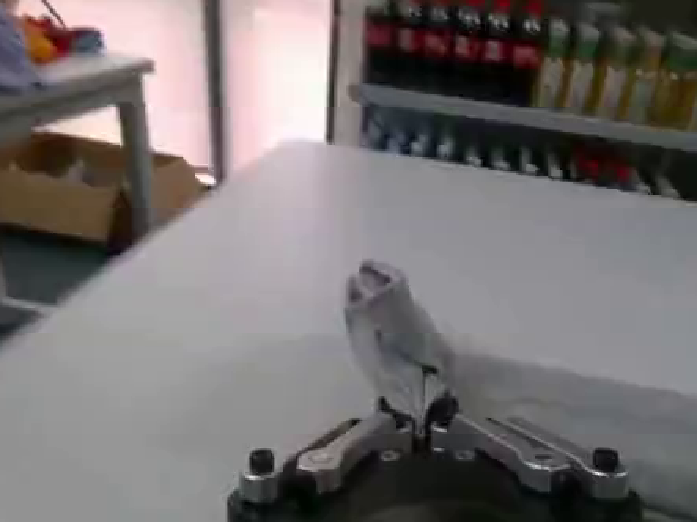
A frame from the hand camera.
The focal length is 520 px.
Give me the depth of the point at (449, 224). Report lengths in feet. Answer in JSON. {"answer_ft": 1.6}
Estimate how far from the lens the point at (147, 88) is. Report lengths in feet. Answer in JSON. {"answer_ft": 7.0}
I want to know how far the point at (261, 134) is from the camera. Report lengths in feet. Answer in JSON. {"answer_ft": 6.9}
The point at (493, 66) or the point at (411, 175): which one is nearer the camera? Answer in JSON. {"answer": "point at (411, 175)"}
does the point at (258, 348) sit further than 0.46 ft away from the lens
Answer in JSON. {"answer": true}
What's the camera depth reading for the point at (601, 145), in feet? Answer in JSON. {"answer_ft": 4.6}
